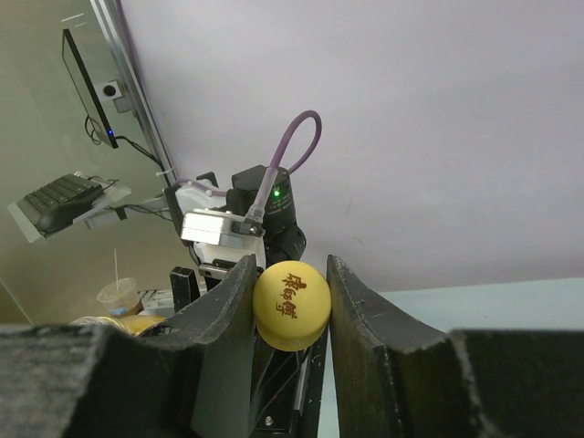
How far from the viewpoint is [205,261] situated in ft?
1.078

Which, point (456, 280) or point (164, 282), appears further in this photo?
point (164, 282)

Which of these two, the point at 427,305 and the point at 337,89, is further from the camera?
the point at 427,305

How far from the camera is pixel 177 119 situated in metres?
0.804

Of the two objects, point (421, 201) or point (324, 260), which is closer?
point (421, 201)

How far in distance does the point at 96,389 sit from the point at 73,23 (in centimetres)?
94.5

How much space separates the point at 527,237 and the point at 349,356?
0.920 metres

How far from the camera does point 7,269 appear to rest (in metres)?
1.212

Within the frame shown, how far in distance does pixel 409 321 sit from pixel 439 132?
2.392 feet

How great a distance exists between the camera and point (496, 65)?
25.81 inches

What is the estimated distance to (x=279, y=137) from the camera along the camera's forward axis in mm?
784

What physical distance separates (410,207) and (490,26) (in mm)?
376

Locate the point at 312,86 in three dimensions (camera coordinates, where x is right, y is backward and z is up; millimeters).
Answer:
(34, -726, 275)

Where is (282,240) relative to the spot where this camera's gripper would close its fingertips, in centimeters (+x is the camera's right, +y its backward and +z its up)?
(-1.3, -23.4, -0.4)

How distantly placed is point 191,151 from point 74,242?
21.14 inches

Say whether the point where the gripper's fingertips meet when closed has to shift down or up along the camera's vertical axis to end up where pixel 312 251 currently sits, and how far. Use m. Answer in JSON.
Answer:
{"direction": "down", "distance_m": 0.059}

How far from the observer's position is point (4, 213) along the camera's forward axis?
1067 millimetres

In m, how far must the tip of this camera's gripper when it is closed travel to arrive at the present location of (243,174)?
0.241

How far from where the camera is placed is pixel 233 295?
0.323 ft

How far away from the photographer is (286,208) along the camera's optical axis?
0.379 m

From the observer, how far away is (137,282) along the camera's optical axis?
3.327 ft

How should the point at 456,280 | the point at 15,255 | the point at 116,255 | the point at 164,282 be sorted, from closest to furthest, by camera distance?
the point at 456,280
the point at 116,255
the point at 164,282
the point at 15,255

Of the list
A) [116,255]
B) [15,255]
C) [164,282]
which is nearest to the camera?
[116,255]

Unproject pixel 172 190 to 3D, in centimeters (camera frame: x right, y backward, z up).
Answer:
(-21.6, -62.5, 5.4)

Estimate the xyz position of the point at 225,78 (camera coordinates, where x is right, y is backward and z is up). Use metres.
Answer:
(-0.147, -0.745, 0.298)

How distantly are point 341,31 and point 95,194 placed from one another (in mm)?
590

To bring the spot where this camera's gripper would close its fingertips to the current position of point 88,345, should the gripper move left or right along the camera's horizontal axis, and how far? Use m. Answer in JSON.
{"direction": "left", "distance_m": 0.019}
